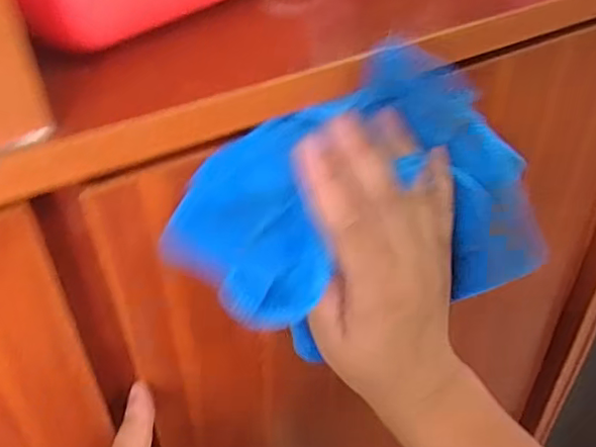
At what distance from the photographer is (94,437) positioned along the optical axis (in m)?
0.343

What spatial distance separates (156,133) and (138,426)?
165 mm

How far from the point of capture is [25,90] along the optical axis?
0.207 m

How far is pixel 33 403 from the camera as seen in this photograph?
0.996 ft

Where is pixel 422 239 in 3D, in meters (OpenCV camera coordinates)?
(0.063, 0.008, 0.309)

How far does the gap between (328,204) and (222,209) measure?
0.049 m

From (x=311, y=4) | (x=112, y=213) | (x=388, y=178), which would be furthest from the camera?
(x=311, y=4)

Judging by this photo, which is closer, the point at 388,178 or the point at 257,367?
the point at 388,178

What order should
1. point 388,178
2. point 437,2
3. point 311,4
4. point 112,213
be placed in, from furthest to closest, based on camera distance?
point 437,2
point 311,4
point 388,178
point 112,213

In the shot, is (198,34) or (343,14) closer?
(198,34)

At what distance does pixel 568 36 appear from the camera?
1.165 feet

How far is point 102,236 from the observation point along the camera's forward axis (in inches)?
10.49

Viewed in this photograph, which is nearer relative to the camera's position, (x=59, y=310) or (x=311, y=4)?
(x=59, y=310)

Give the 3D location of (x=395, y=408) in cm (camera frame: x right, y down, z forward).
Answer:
(5.3, 10.0, 33.2)

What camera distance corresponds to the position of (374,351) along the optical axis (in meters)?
0.313

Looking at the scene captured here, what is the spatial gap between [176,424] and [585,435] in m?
1.690

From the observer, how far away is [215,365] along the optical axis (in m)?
0.361

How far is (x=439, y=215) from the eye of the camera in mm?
323

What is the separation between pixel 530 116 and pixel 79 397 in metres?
0.310

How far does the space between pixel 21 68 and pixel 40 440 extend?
20.9 cm

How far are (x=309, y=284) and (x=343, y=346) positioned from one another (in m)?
0.057

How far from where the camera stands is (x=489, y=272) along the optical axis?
34.9 cm

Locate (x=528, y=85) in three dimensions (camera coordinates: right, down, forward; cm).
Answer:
(13.7, -8.2, 36.3)
